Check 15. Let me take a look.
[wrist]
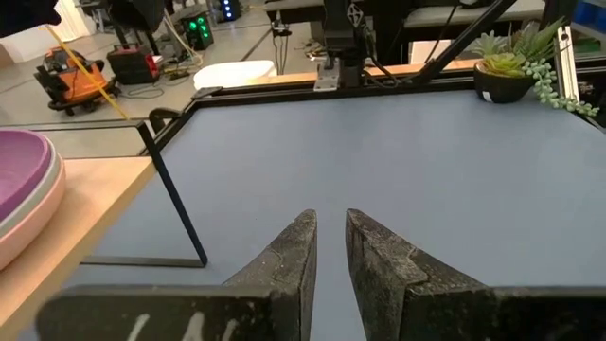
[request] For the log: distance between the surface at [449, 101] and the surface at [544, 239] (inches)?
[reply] 13.5 in
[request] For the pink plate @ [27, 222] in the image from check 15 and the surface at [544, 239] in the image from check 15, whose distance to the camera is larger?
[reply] The surface at [544, 239] in the image from check 15
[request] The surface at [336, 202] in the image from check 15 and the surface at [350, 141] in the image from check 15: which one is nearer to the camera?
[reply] The surface at [336, 202] in the image from check 15
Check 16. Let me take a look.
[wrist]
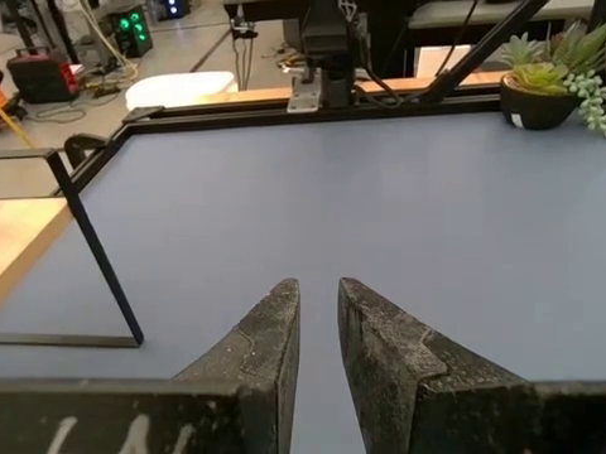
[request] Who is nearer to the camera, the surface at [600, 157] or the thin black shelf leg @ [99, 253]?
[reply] The thin black shelf leg @ [99, 253]
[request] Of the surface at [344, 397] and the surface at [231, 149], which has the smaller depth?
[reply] The surface at [344, 397]
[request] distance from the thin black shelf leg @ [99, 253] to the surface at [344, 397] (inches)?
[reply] 8.0 in
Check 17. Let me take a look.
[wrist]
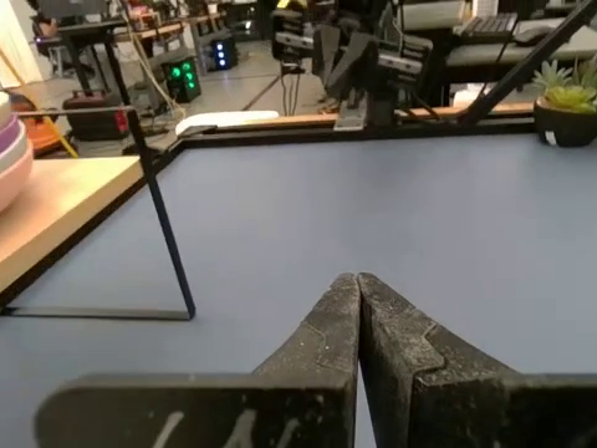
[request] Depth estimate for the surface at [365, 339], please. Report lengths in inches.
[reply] 3.4 in
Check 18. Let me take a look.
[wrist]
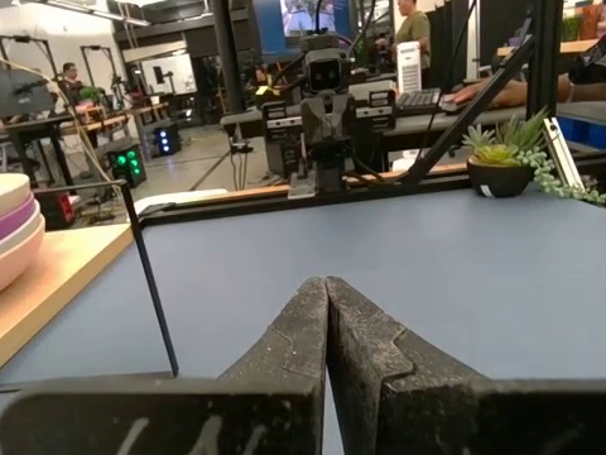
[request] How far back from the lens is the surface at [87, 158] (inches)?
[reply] 189.1 in
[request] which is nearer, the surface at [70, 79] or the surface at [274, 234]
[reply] The surface at [274, 234]
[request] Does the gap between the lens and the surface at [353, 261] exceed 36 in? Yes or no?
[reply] No
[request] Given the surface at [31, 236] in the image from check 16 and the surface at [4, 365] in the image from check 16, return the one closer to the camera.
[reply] The surface at [31, 236] in the image from check 16
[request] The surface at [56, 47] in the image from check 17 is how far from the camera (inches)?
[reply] 182.0 in
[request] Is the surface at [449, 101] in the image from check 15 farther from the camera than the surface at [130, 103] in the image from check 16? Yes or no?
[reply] No
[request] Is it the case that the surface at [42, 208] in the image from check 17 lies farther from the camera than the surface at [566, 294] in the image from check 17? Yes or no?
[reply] No
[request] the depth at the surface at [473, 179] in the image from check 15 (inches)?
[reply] 16.0 in
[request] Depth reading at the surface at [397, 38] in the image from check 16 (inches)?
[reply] 36.6 in
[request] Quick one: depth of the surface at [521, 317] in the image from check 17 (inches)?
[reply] 11.9 in
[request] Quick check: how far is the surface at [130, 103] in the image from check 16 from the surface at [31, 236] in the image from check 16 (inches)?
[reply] 62.4 in
